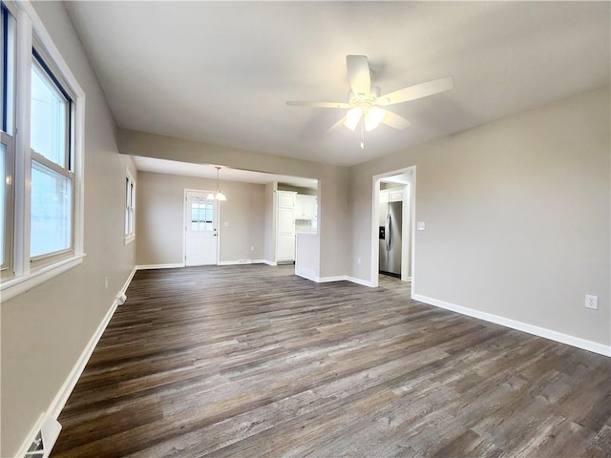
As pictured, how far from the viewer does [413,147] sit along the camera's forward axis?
3891 millimetres

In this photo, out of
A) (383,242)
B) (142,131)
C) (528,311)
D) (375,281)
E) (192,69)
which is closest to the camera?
(192,69)

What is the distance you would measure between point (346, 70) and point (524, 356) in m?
2.84

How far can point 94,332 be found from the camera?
7.32 feet

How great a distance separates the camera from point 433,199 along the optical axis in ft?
11.9

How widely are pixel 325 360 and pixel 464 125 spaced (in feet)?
10.2

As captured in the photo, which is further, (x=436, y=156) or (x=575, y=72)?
(x=436, y=156)

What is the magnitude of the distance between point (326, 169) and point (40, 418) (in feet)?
15.3

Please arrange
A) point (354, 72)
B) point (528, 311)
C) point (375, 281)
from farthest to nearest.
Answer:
point (375, 281)
point (528, 311)
point (354, 72)

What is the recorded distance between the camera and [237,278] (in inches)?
209

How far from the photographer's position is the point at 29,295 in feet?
3.69

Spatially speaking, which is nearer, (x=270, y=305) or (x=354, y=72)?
(x=354, y=72)

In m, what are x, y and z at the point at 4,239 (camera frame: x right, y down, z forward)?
(-1.24, 0.05, 1.04)

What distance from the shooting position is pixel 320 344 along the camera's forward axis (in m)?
2.31

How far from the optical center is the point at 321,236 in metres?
5.00

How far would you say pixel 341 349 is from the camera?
222 centimetres

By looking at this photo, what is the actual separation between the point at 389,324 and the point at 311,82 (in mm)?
2596

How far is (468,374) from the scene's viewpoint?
1868mm

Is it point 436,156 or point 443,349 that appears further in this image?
point 436,156

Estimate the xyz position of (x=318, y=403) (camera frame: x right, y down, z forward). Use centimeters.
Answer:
(8, 106, 154)

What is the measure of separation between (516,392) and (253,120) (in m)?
3.40

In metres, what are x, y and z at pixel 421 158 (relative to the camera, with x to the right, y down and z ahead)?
(1.74, -1.06, 3.79)

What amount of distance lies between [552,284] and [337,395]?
2.49 m
